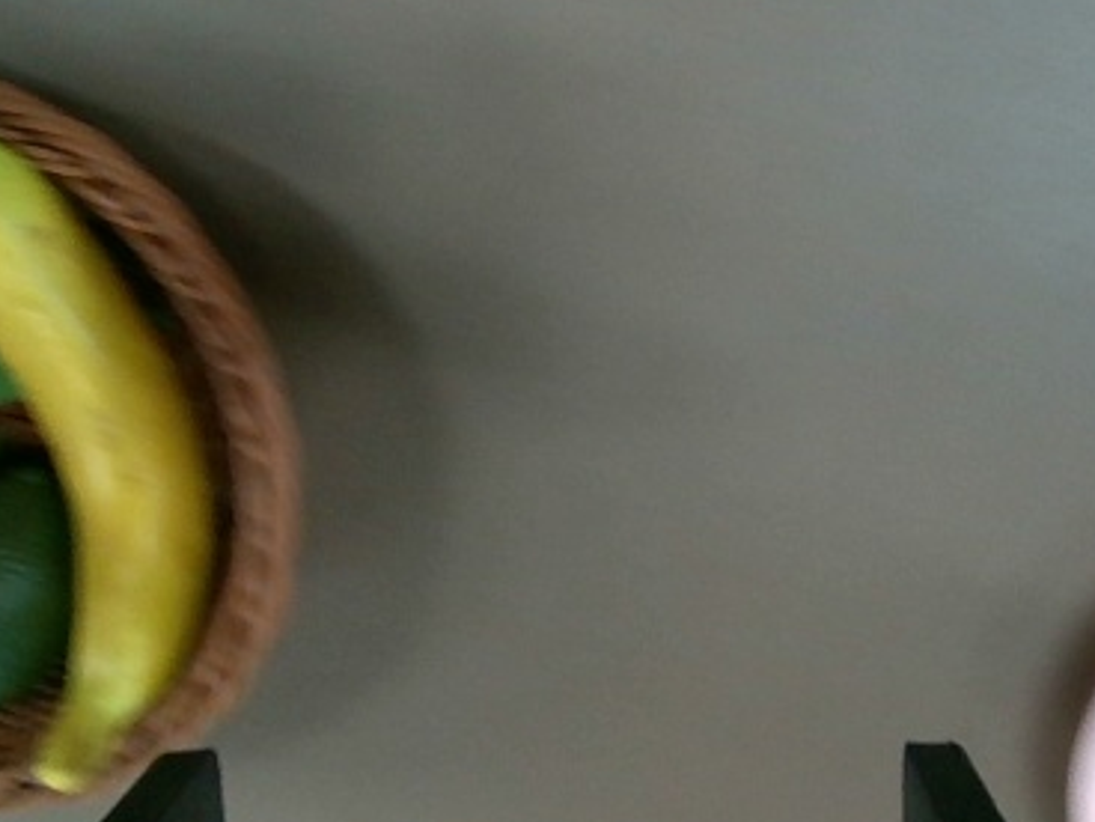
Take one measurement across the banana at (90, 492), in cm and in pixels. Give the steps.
Actual size: about 17.8 cm
Edge pixels: (7, 146), (144, 714)
Size in the image = sqrt((144 - 7)^2 + (714 - 146)^2) = 584 px
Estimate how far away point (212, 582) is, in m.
0.374
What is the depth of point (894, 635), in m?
0.414
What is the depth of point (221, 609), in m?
0.363
